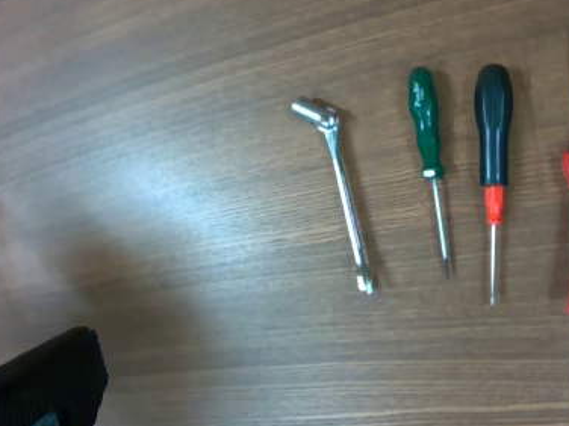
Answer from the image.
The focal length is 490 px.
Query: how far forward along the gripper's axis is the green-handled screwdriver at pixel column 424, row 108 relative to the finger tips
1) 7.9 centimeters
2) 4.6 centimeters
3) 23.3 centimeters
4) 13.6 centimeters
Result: 3) 23.3 centimeters
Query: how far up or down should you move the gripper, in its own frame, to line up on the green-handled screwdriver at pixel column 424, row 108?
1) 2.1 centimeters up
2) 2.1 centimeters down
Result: 2) 2.1 centimeters down
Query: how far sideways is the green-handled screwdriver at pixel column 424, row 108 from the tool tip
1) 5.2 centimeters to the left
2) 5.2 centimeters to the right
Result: 2) 5.2 centimeters to the right
